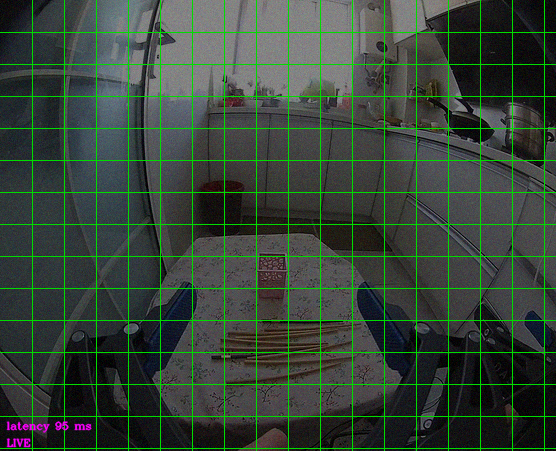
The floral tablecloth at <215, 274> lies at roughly 62 centimeters from the camera.
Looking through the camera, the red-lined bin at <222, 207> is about 121 centimeters away.
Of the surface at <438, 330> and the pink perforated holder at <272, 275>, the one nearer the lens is the pink perforated holder at <272, 275>.
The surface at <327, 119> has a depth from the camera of 122 centimeters.
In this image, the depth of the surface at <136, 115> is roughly 39 centimeters.
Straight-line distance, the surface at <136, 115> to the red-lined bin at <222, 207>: 84 centimeters.
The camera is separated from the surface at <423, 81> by 119 centimeters.
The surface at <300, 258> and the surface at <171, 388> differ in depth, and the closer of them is the surface at <171, 388>.
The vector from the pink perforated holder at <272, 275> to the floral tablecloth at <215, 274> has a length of 21 centimeters.
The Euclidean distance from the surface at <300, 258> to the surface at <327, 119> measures 97 centimeters.
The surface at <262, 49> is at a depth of 148 centimeters.
